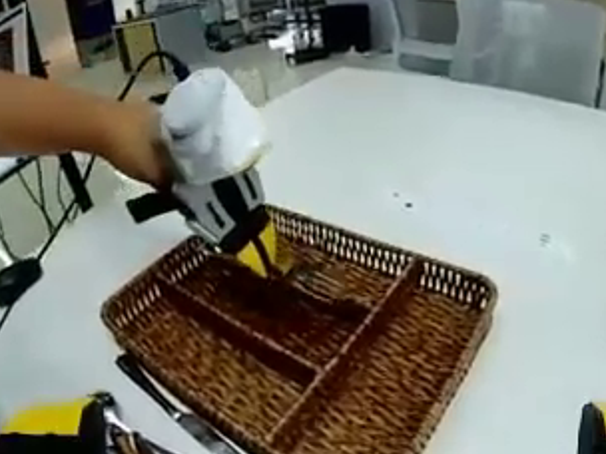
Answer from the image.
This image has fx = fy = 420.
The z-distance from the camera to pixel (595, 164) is 62.5 cm.
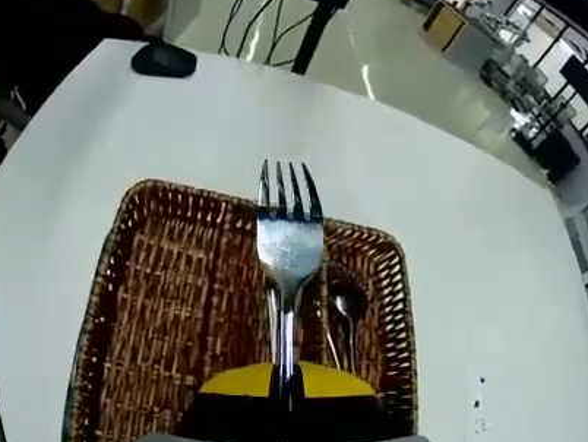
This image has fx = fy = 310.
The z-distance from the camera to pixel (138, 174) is 28.9 cm.
